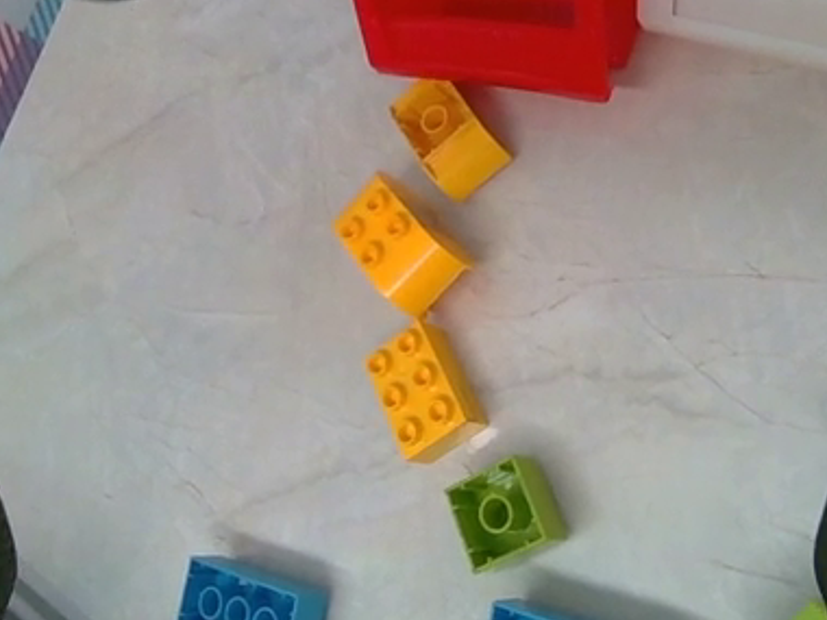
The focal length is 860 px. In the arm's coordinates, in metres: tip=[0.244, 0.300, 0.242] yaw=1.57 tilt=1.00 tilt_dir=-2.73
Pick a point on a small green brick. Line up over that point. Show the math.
Small green brick: pixel (503, 514)
Where the gripper would land: (790, 563)
Error right in the image ≈ -0.095 m
Error up in the image ≈ 0.019 m
Image right, in the arm's axes = (cos(yaw), sin(yaw)) = (cos(1.57), sin(1.57)) = (0.001, 1.000)
Image up, in the arm's axes = (-sin(yaw), cos(yaw)) = (-1.000, 0.001)
Move = error right × image right + error up × image up = -0.095 × (0.001, 1.000) + 0.019 × (-1.000, 0.001) = (-0.019, -0.095) m
New position = tip + move = (0.244, 0.300) + (-0.019, -0.095) = (0.225, 0.205) m
Distance to move = √((-0.019)² + (-0.095)²) = 0.097 m
Lined up already (within 0.02 m)? 0.097 ≥ 0.02, so no
